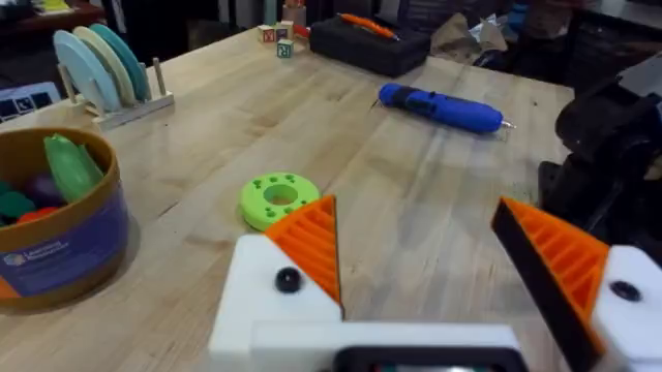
The real-world length of the screwdriver at pixel column 443, row 107 comes to approximately 0.242 m.
For the screwdriver at pixel column 443, row 107, the width is 0.046 m.
The photo places the screwdriver at pixel column 443, row 107 at a depth of 0.617 m.
Relative to the camera, the black tray at pixel column 367, row 41 sits at a depth of 0.767 m.
